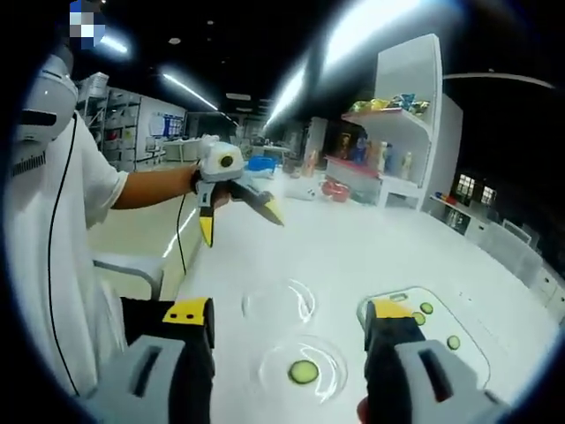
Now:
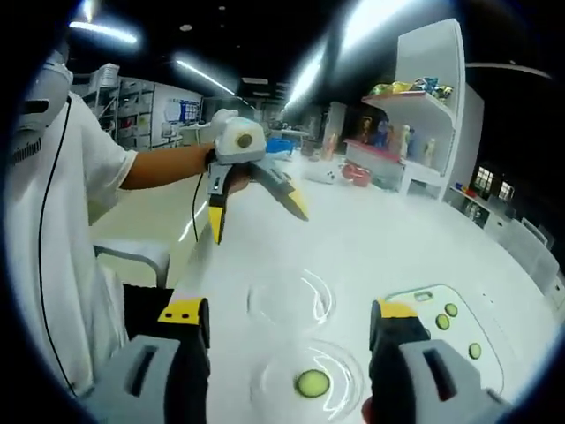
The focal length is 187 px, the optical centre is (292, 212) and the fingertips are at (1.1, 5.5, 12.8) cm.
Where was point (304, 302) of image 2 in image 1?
[290, 304]
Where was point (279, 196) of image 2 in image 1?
[259, 208]
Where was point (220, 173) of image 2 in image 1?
[207, 190]
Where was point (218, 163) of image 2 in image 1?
[204, 182]
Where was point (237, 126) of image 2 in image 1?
[220, 150]
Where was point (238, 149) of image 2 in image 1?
[221, 169]
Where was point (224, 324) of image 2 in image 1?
[224, 325]
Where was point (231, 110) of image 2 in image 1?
[214, 136]
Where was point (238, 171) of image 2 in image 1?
[221, 188]
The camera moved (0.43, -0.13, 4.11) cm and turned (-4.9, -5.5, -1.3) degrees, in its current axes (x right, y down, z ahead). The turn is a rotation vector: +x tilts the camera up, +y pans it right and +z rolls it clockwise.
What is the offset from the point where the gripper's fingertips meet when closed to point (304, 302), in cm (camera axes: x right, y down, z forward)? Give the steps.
Match in image 1: (290, 304)
Lens distortion: too large to triangulate
Depth ≈ 22.1 cm
Right of the camera ≈ 1.6 cm
Down from the camera ≈ 11.6 cm
Offset = (right, down, depth) − fingertips = (1.6, 11.6, 22.1) − (1.1, 5.5, 12.8) = (0.5, 6.1, 9.3) cm
Between the fingers? no
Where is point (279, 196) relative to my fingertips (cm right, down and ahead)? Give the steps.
Match in image 1: (259, 208)
Lens distortion: small
Without the rotation = (259, 208) rotated by (4.9, 5.5, 1.3) degrees = (277, 192)
Parallax in y = 192 − 196 = -4 px, too small to triangulate
Depth ≈ 28.0 cm
Right of the camera = (x − centre x) × depth ÷ focal length = (279 − 292) × 28.0 ÷ 187 = -1.9 cm
Down from the camera = (y − centre y) × depth ÷ focal length = (196 − 212) × 28.0 ÷ 187 = -2.4 cm
Offset = (right, down, depth) − fingertips = (-1.9, -2.4, 28.0) − (1.1, 5.5, 12.8) = (-3.0, -7.9, 15.2) cm
Between the fingers? no
